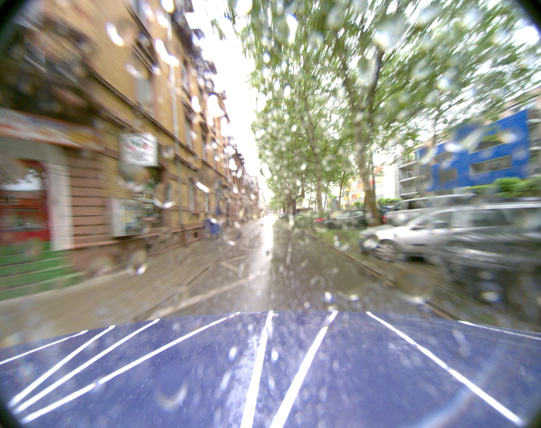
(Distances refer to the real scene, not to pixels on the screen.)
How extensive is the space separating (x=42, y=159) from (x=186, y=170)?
547 cm

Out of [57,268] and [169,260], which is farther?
[169,260]

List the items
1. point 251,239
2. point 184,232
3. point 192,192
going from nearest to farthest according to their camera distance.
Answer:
point 184,232, point 192,192, point 251,239

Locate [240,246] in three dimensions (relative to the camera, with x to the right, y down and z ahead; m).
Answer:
(-1.55, 1.56, 9.63)

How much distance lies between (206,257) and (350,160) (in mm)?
18917

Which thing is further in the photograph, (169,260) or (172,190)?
(172,190)

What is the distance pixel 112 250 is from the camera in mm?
5071

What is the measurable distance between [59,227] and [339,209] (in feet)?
37.2

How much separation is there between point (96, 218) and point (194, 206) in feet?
21.2

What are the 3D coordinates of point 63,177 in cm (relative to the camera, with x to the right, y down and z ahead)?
(-473, -87, 431)

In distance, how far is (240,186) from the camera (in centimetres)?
2833

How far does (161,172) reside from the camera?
7.76m

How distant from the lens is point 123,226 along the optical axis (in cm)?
517

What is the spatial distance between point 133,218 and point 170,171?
3.52 metres

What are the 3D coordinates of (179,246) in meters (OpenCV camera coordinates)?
(-4.21, 1.38, 8.67)

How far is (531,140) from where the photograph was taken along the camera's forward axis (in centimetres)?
1893

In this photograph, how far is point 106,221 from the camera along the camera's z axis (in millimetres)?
4910

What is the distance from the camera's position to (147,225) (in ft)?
24.4

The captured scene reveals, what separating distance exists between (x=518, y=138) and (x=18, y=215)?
121 feet

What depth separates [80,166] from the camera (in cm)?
450

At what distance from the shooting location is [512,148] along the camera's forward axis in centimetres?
2017

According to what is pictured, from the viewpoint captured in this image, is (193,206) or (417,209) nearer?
(417,209)

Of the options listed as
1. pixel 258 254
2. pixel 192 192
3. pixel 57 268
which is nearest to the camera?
pixel 57 268
